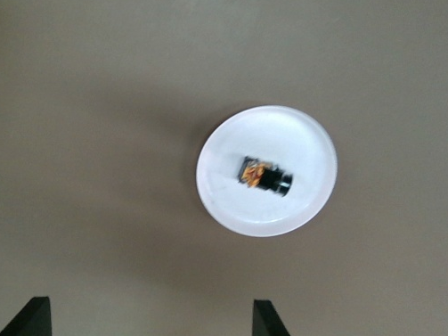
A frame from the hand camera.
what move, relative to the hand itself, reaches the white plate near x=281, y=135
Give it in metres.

0.149 meters right; 0.087 meters up; 0.300 meters forward

